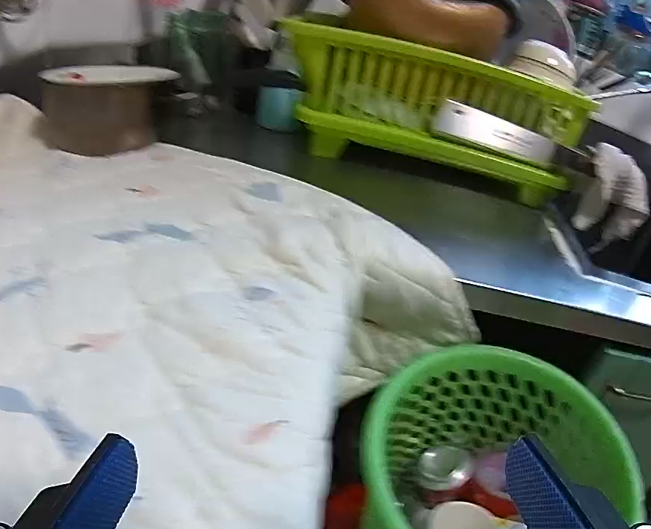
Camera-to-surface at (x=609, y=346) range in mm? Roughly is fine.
457 millimetres

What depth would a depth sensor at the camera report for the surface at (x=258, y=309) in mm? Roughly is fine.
326 millimetres

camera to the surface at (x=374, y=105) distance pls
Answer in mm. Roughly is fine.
564 millimetres

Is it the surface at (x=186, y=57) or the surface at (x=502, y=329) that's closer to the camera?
The surface at (x=502, y=329)

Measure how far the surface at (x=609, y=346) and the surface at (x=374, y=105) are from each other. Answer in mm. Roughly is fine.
410 millimetres

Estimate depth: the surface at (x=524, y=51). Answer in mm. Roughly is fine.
547 millimetres

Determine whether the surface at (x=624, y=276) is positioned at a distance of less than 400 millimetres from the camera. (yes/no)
No

